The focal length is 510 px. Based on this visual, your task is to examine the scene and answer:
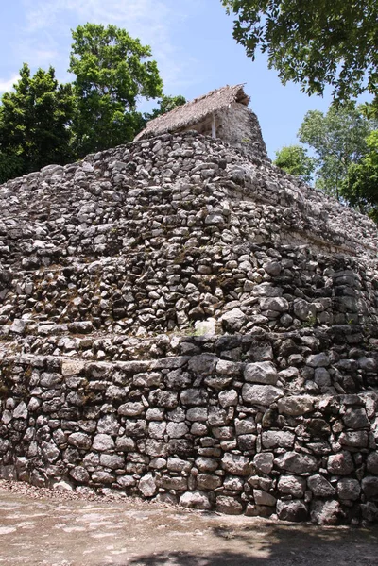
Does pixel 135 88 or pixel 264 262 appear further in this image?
pixel 135 88

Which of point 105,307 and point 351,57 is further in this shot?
point 105,307

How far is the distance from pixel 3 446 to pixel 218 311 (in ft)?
11.4

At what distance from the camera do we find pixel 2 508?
5.61 metres

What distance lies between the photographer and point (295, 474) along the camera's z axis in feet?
16.5

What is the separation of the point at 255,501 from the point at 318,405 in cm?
118

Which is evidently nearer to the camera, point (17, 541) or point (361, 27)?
point (17, 541)

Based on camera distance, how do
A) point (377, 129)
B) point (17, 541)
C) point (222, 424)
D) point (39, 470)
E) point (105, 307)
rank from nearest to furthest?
point (17, 541), point (222, 424), point (39, 470), point (105, 307), point (377, 129)

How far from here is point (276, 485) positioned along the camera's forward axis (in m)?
5.08

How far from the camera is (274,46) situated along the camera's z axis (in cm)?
661

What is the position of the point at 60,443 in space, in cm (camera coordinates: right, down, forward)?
(-161, 203, 638)

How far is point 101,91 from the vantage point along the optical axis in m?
26.1

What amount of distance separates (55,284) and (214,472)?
4.80 m

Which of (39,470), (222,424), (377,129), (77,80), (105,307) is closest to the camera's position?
(222,424)

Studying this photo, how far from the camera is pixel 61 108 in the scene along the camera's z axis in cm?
2225

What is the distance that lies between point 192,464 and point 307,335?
197 cm

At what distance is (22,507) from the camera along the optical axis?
571 centimetres

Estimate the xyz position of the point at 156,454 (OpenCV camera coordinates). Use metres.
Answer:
(-0.37, 1.94, 5.75)

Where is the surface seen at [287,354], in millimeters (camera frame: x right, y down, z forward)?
(1123, 811, 5770)

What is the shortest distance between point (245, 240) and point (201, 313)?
7.16ft

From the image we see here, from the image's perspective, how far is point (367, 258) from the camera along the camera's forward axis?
13.7 m

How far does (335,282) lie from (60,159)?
1772 cm

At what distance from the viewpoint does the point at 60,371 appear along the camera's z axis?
669 centimetres
